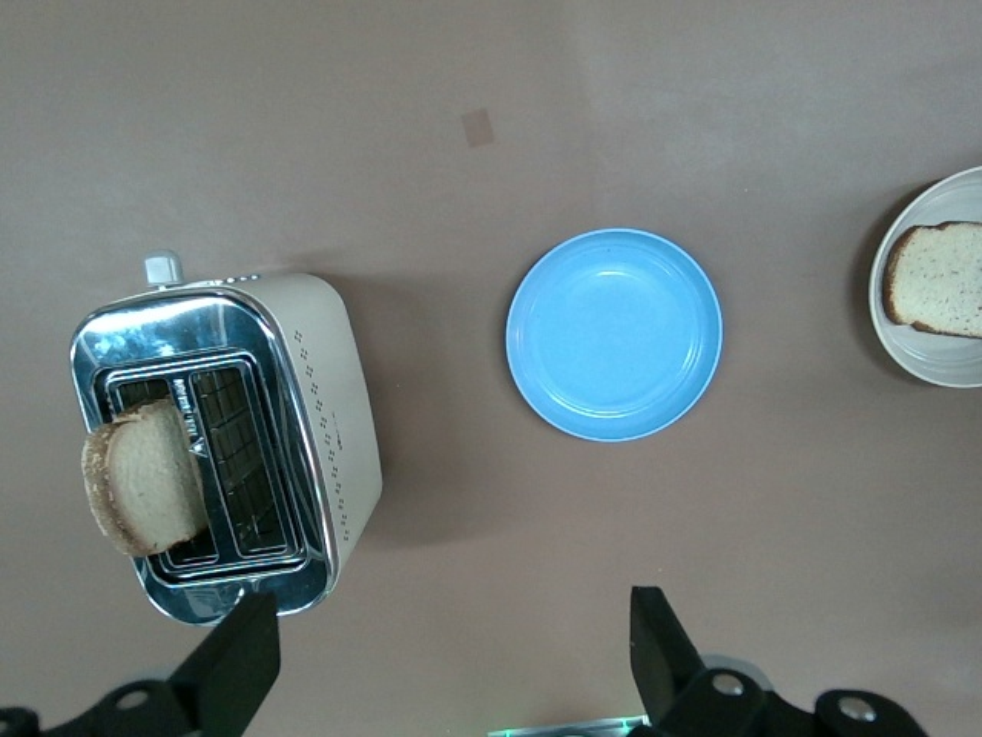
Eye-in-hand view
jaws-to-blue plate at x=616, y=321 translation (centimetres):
12.3 right, 7.7 up, 40.4 forward
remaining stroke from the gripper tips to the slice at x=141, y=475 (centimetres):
22.5
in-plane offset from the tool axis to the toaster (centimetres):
15.1 left, 5.6 up
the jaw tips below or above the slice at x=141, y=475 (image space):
below
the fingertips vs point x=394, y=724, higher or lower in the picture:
higher
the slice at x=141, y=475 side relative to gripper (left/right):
left
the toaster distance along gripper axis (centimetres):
23.7
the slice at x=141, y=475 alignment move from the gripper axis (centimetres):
22.5 left, 2.4 down
